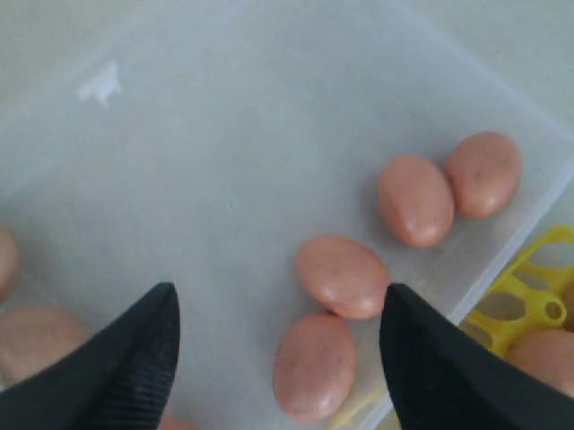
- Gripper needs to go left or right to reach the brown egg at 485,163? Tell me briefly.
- My answer: right.
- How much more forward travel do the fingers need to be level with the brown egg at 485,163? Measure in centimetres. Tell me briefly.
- Close to 13.8 cm.
